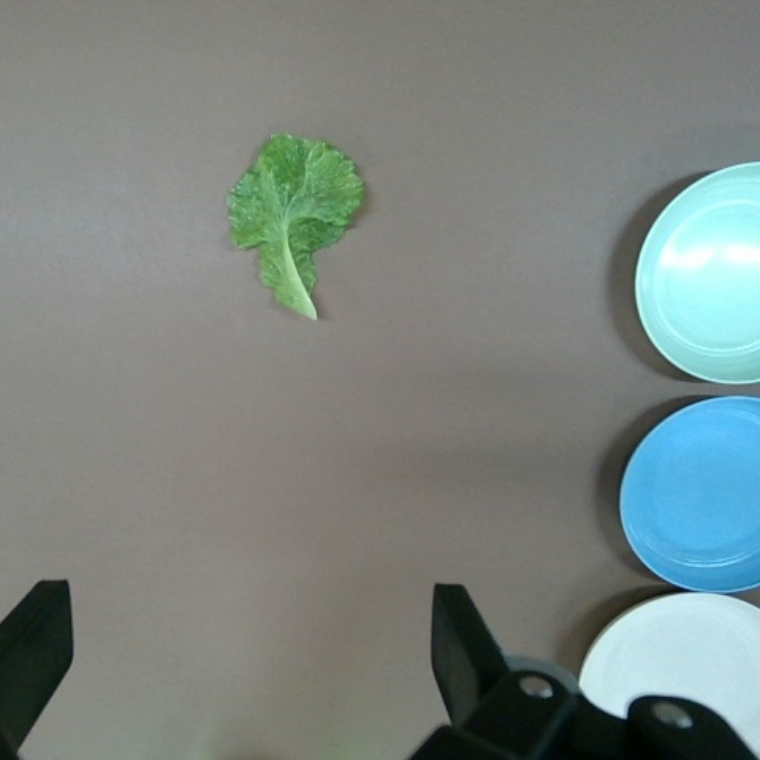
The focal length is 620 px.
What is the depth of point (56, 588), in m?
0.143
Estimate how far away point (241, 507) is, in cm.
64.1
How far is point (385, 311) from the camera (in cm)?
60.1
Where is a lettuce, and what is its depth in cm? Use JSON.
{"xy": [293, 205], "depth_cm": 57.9}
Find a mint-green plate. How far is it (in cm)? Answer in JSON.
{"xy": [716, 254], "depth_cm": 56.4}
